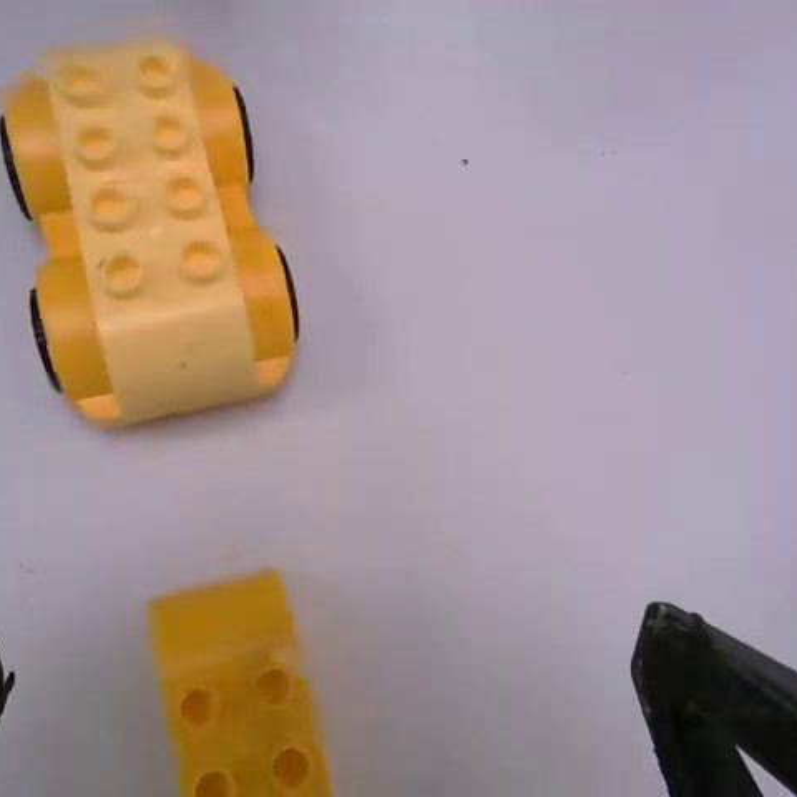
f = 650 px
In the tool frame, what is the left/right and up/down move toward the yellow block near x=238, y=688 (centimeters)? left: 1.7, down: 4.0
